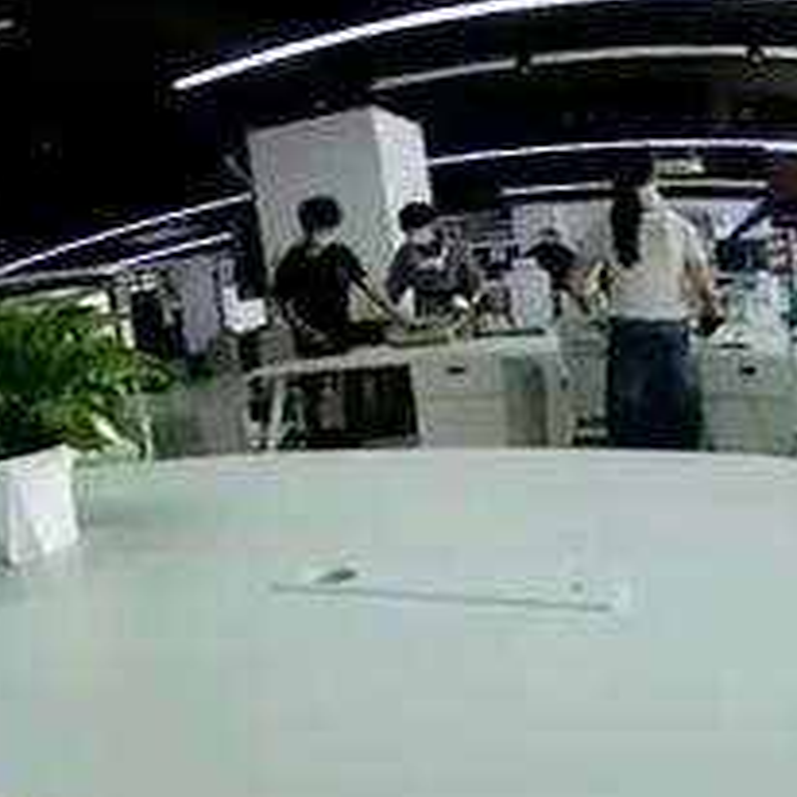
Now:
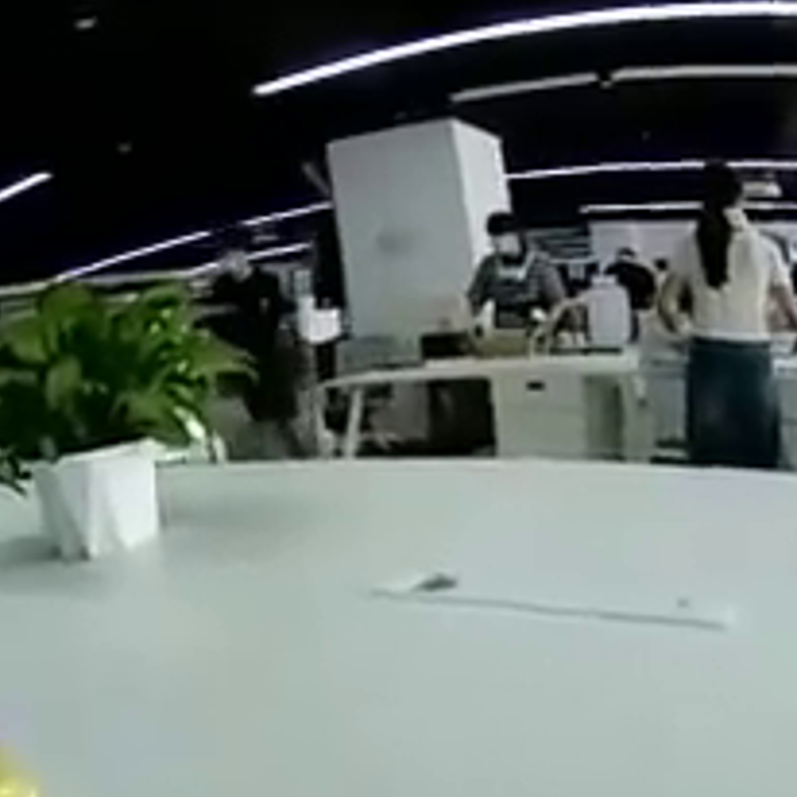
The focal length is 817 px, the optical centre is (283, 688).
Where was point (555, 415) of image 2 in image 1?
[475, 399]
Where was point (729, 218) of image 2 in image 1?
[641, 198]
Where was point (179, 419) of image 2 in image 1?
[92, 425]
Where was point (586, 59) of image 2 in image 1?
[504, 45]
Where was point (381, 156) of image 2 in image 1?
[301, 146]
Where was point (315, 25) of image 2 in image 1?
[232, 19]
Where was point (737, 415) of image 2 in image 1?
[655, 393]
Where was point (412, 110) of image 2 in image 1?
[331, 99]
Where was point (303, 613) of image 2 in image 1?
[212, 610]
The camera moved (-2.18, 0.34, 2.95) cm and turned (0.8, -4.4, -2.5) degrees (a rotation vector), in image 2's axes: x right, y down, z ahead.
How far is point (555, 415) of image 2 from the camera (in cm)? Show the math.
Same point in image 1: (475, 399)
Lens distortion: too large to triangulate
Depth by eye ~ 303.8 cm
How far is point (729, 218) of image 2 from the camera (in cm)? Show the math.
Same point in image 1: (641, 198)
Lens distortion: too large to triangulate
Depth by eye ~ 206.1 cm
